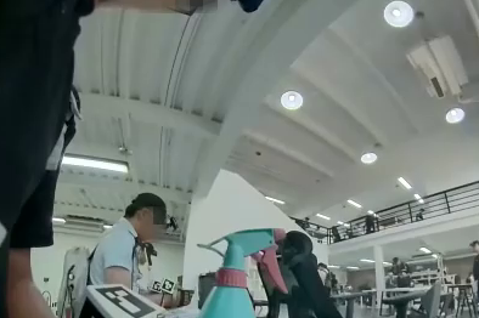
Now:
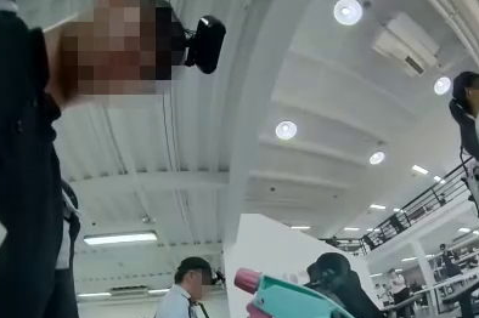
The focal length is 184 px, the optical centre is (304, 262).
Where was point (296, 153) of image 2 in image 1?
[293, 126]
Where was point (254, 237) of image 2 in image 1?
[227, 196]
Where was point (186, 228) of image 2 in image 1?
[160, 169]
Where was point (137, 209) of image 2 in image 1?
[117, 136]
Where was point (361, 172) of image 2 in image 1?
[349, 166]
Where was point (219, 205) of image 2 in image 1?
[201, 154]
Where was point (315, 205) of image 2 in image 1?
[295, 183]
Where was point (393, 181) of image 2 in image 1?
[376, 185]
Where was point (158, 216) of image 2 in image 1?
[136, 149]
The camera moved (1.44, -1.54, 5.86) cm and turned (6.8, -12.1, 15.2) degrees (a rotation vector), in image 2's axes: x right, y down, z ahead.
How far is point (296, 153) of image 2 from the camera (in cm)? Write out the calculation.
In image 1: (293, 126)
Lens distortion: too large to triangulate
Depth by eye ≈ 533.2 cm
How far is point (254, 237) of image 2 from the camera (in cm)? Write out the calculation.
In image 1: (227, 196)
Lens distortion: too large to triangulate
Depth by eye ≈ 395.6 cm
